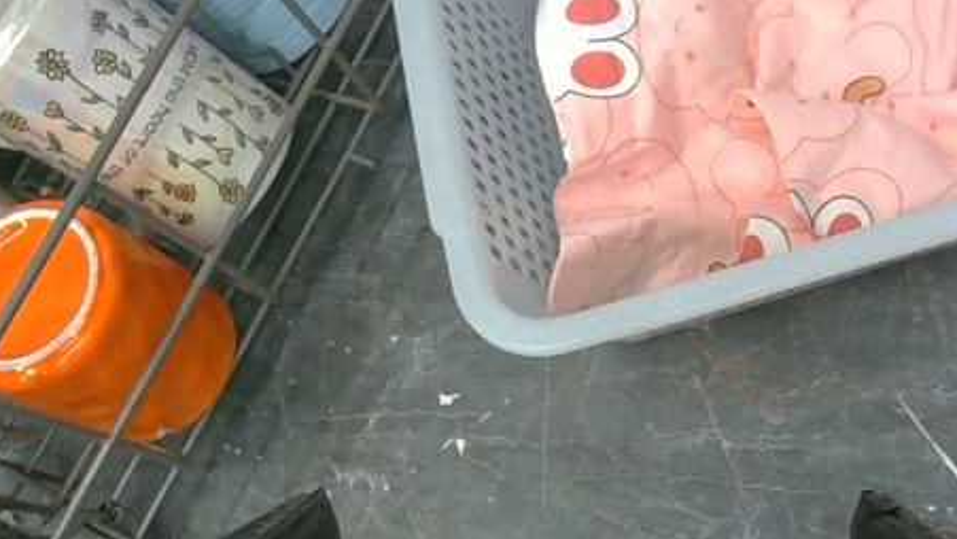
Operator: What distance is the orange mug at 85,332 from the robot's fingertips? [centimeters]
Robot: Distance is 29.3 centimeters.
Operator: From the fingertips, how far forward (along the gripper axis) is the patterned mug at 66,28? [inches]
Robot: Something like 10.4 inches.
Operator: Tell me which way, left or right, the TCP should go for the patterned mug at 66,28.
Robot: It's left for the patterned mug at 66,28.
